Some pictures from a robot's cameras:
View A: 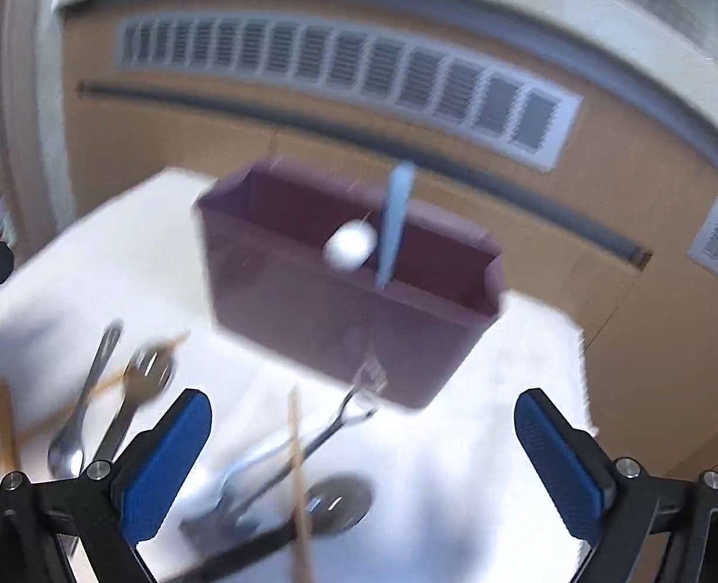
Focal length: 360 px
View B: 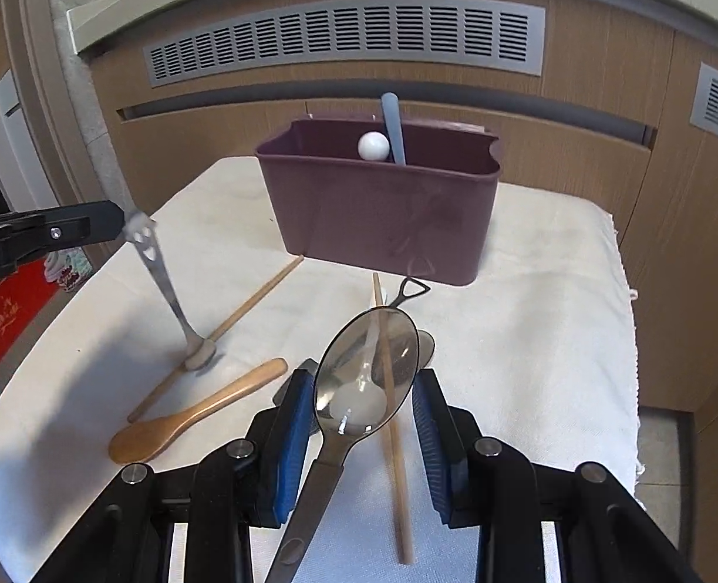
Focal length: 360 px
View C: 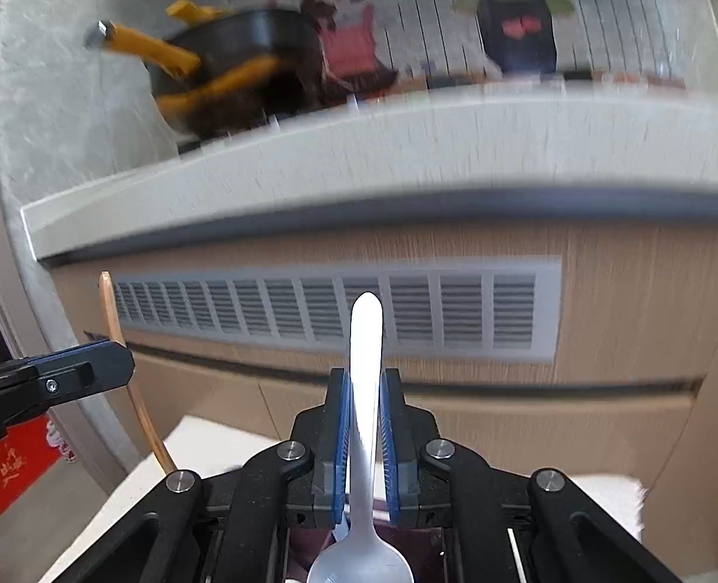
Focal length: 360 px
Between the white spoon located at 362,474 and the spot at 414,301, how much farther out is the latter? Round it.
15 centimetres.
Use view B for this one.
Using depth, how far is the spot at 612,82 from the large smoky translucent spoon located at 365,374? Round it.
40 centimetres.
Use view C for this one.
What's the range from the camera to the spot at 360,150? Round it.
21 centimetres.
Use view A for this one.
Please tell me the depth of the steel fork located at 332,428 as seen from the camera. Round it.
22 centimetres.
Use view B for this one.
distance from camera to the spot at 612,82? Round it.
27 centimetres.
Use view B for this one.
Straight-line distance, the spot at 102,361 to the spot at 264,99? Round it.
40 centimetres.
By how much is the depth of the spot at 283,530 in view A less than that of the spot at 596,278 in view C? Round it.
4 centimetres.
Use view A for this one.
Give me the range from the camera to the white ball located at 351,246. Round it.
18 centimetres.
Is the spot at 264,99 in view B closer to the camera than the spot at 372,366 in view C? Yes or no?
No.
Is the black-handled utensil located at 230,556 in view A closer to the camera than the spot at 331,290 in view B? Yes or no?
Yes.
